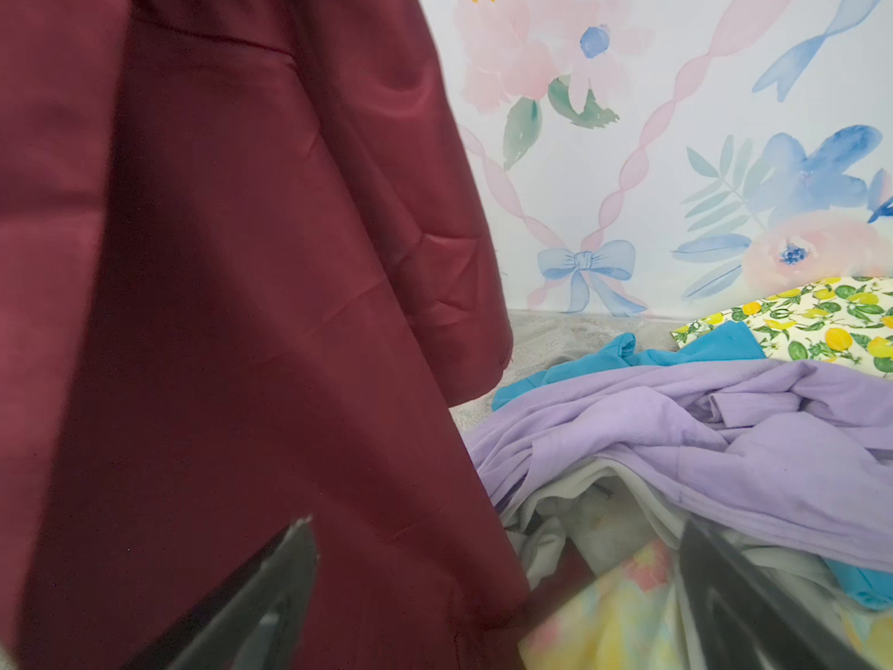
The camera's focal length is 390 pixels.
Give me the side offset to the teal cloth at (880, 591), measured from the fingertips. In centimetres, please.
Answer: right 24.1cm
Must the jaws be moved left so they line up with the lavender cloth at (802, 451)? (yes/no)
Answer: no
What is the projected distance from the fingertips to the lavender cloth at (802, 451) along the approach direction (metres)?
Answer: 0.148m
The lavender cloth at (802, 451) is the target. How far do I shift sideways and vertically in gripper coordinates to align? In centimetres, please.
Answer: right 22.4cm and down 11.8cm
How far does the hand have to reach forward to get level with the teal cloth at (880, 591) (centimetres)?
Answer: 8.2cm
